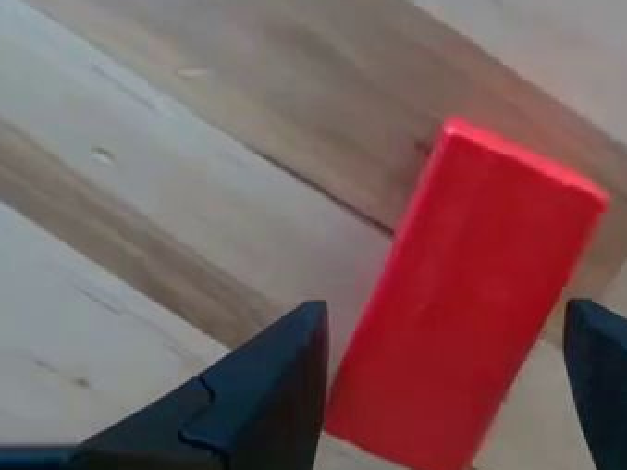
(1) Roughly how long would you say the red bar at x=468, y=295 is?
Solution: 61 millimetres
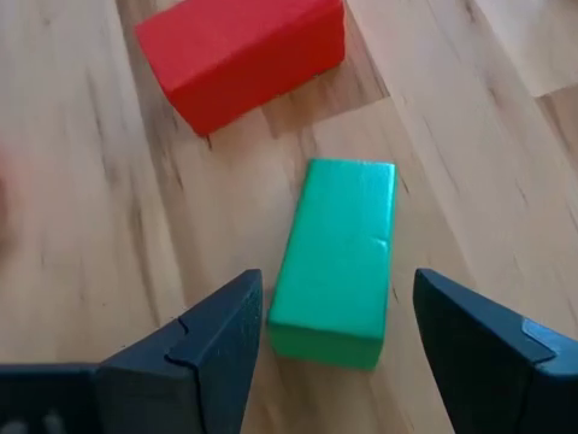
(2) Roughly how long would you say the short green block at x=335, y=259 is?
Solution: 62 millimetres
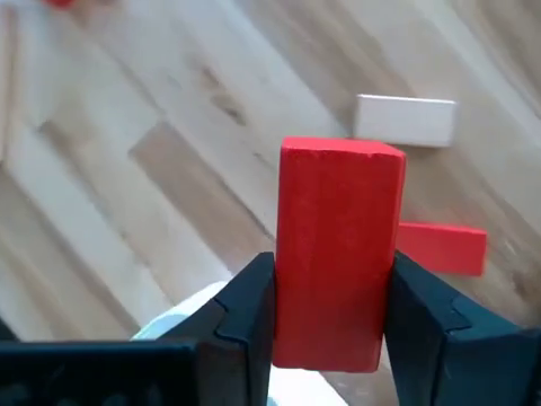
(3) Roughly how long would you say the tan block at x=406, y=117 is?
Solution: 64 millimetres
